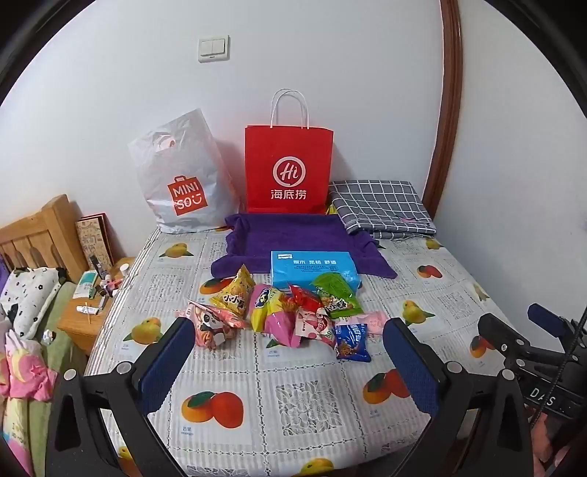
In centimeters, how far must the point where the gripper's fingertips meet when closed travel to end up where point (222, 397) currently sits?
20.9

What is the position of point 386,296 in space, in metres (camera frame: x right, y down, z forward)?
(0.196, 0.085, 0.421)

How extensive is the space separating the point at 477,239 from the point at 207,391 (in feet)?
2.77

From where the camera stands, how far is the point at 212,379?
0.869 ft

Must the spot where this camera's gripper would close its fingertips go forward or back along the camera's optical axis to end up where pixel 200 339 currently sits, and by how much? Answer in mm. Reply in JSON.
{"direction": "forward", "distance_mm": 145}

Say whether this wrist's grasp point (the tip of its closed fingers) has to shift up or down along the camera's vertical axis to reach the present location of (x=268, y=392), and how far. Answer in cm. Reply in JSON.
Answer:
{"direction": "down", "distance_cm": 14.8}

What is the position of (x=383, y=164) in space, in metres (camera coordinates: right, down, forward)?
(0.327, -0.311, 0.691)

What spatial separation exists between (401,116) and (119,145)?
93.1 cm

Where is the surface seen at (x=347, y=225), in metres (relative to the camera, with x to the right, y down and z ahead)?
(0.152, -0.075, 0.574)

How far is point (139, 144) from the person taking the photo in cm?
41.4

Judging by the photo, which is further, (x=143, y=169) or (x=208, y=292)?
(x=143, y=169)

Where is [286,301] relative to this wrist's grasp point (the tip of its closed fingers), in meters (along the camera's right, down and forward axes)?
(-0.004, 0.036, 0.209)

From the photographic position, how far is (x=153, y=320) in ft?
1.10

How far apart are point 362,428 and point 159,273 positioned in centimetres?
47.3

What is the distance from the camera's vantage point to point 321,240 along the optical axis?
22.62 inches

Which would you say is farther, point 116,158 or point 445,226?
point 445,226

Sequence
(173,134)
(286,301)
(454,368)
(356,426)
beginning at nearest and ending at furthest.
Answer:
1. (454,368)
2. (356,426)
3. (286,301)
4. (173,134)

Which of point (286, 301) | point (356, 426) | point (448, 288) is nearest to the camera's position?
point (356, 426)

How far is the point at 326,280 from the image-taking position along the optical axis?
0.34m

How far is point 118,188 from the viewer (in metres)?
0.59

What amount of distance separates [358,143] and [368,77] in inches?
9.13

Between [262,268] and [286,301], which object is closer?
[286,301]

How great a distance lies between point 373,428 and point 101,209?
989mm

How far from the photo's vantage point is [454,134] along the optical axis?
1.870 ft

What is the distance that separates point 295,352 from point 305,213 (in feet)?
1.36

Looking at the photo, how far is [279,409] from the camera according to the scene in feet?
0.78

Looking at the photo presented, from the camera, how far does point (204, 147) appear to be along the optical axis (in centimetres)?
45.0
